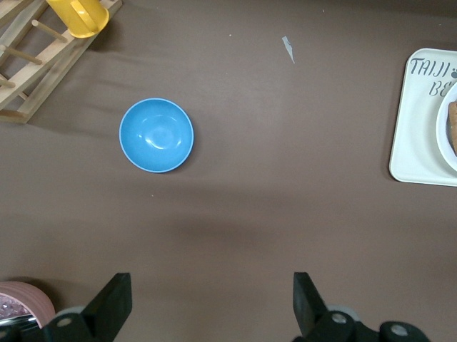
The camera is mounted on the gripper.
Q1. Let's figure out how wide the blue bowl at (156,131) is.
A1. Probably around 13.4 cm.

